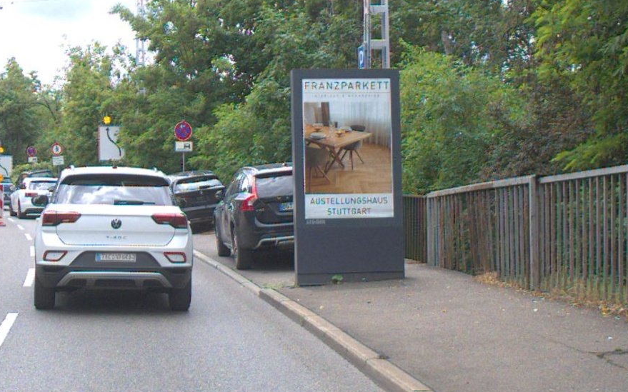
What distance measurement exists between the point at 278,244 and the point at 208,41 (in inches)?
1117

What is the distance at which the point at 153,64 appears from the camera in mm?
52616

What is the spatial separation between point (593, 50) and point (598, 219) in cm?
293

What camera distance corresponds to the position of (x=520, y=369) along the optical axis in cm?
842

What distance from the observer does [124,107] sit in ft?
175

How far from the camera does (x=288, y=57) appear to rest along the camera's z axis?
3307 cm

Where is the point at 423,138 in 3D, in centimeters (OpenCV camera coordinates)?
(210, -106, 2273)

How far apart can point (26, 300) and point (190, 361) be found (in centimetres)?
453

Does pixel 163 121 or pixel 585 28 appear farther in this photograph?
pixel 163 121

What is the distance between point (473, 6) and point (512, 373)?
28432 millimetres

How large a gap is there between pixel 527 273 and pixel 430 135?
934 centimetres

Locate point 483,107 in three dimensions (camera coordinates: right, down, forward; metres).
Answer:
(3.39, -1.71, 23.77)

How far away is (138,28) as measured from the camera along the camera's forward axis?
4651 cm

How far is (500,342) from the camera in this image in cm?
953

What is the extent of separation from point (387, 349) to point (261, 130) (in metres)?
24.6

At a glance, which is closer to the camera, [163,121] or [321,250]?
[321,250]

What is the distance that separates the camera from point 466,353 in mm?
9202

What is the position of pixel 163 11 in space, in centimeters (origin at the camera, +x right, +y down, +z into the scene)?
(-612, -719, 4677)

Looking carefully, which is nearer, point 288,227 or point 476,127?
point 288,227

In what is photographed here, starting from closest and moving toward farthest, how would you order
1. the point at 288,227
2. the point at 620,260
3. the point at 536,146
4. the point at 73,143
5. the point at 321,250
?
the point at 620,260
the point at 321,250
the point at 288,227
the point at 536,146
the point at 73,143

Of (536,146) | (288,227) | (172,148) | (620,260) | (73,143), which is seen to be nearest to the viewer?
(620,260)

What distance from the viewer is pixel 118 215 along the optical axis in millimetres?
11887

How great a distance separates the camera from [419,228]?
17839 mm
